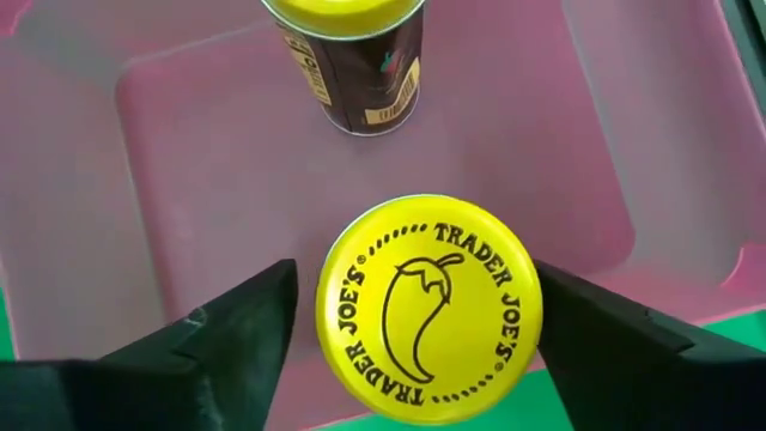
> Is the claw currently positioned right of the lid at pixel (347, 298)?
(A) Yes (B) No
(A)
> Looking at this image, would you say the yellow-lidded jar at pixel (427, 308) sits more than 10 mm from the gripper's fingertips in a direct line?
(A) Yes (B) No
(A)
